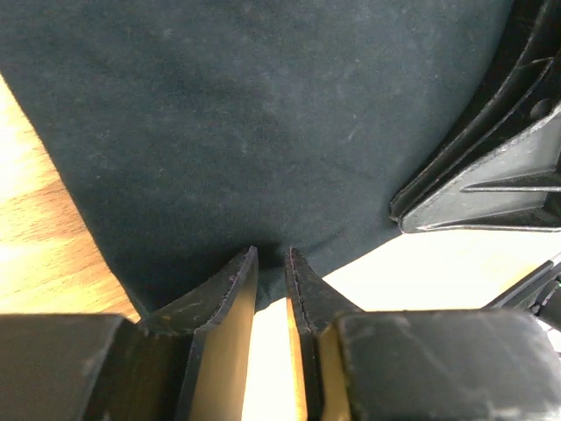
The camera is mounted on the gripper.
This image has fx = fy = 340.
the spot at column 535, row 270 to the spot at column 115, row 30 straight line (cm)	46.9
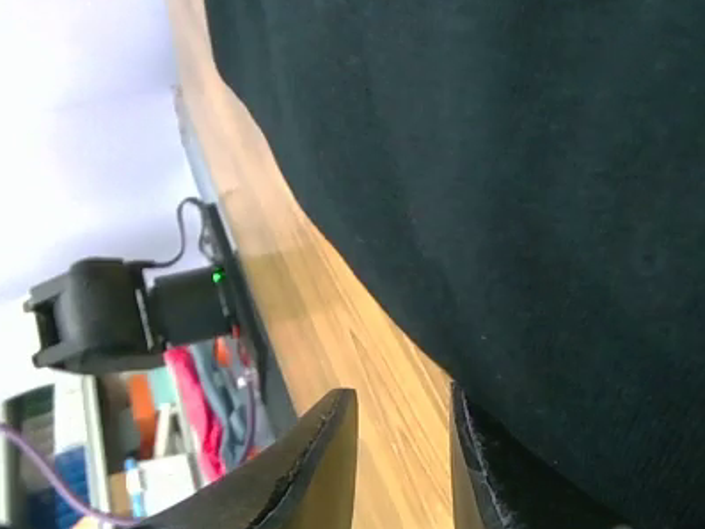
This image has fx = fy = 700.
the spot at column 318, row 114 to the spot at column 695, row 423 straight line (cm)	12.3
